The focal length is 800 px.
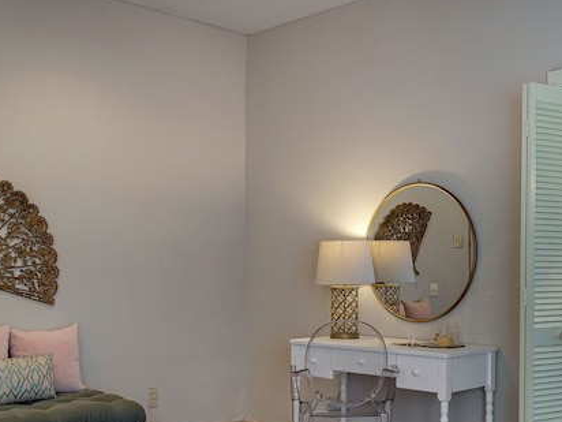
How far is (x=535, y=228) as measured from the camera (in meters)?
3.70

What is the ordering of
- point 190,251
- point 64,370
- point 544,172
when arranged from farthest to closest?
1. point 190,251
2. point 64,370
3. point 544,172

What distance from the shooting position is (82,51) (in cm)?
493

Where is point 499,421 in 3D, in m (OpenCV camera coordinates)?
(1.15, 1.10, 4.08)

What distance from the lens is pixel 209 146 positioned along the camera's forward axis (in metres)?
5.54

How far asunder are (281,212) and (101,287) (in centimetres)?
130

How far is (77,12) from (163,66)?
0.64m

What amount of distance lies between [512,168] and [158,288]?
2.37 metres

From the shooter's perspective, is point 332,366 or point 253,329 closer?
point 332,366

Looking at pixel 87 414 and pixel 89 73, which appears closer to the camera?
pixel 87 414

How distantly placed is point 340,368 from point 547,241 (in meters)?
1.33

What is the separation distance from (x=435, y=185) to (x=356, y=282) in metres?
0.71

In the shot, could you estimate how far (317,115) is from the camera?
5.27 m

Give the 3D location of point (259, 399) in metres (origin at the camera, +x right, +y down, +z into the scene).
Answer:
(-0.15, 1.30, 5.48)

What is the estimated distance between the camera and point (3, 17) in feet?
15.1

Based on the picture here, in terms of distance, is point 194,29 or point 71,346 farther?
point 194,29

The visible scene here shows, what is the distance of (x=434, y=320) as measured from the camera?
4.44 m

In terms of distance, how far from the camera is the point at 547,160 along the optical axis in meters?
3.77

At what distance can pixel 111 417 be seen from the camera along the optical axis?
4101 millimetres

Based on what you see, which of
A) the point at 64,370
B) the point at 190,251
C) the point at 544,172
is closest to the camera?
the point at 544,172

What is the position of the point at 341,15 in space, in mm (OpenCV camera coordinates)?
(388, -1235, 5139)

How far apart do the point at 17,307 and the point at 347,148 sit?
2174 mm

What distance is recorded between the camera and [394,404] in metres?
4.62
